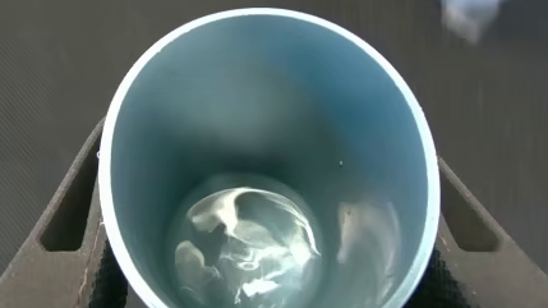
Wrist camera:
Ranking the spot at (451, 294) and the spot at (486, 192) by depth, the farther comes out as the spot at (486, 192).
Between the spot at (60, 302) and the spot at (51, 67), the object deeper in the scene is the spot at (51, 67).
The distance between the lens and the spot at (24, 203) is seven inches.
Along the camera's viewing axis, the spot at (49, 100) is eight inches out.
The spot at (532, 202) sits eight inches from the camera.
